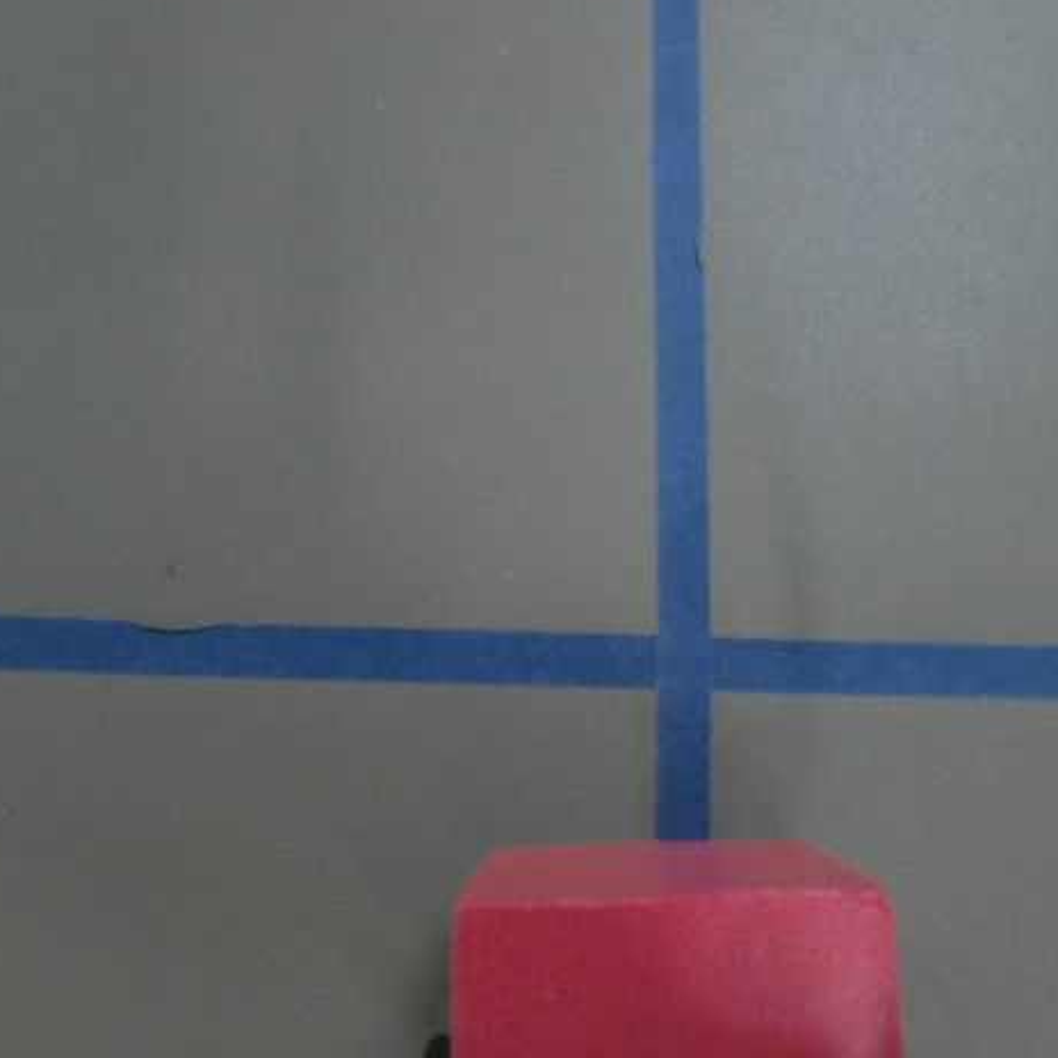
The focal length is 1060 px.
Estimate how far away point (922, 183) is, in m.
0.219
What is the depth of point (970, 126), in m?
0.222
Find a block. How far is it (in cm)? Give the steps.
Location: (628, 949)
Edges: (454, 949), (894, 949)
Apparent span = 894 − 454 = 440 px
True span ≈ 5.3 cm
Depth = focal length × true span ÷ apparent span = 1060 × 5.3 ÷ 440 = 12.8 cm
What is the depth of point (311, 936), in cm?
18.7
